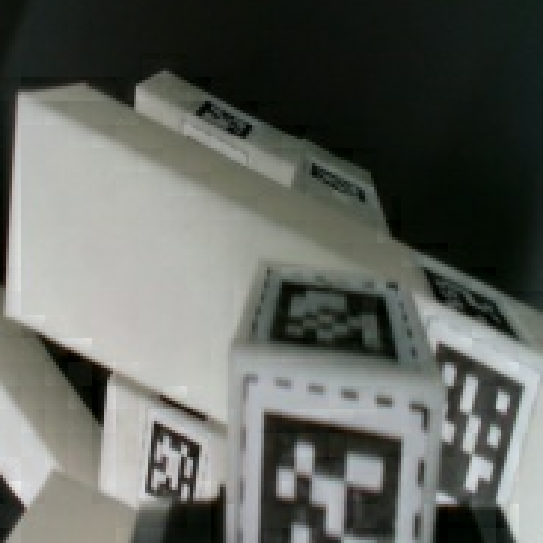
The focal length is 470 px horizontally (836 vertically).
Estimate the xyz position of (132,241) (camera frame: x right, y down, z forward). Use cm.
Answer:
(-3.2, -0.4, 10.9)

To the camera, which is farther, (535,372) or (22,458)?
(22,458)

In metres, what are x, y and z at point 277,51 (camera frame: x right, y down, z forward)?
(0.003, -0.051, 0.196)

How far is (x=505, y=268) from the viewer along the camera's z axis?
0.648ft

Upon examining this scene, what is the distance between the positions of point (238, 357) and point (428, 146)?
151 mm

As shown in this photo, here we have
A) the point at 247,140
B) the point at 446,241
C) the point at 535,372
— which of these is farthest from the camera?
the point at 446,241

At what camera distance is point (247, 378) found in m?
0.065

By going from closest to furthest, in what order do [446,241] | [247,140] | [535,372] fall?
[535,372]
[247,140]
[446,241]

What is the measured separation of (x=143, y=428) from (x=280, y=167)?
0.086m

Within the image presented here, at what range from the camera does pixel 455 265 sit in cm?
20.0

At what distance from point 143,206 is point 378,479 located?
0.066 m

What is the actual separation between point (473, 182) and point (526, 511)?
10.6cm

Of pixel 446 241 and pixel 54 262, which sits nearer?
pixel 54 262

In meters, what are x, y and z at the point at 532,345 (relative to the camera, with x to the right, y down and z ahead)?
(0.058, 0.009, 0.104)

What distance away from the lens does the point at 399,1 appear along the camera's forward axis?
0.188 metres

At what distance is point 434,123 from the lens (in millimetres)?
193

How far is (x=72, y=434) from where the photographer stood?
0.684 feet

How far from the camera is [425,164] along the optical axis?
195 millimetres

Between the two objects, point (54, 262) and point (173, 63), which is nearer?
point (54, 262)

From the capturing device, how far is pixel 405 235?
0.201 m

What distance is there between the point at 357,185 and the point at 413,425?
0.099m

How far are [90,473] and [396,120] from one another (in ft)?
0.512

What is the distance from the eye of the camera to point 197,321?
0.360 ft
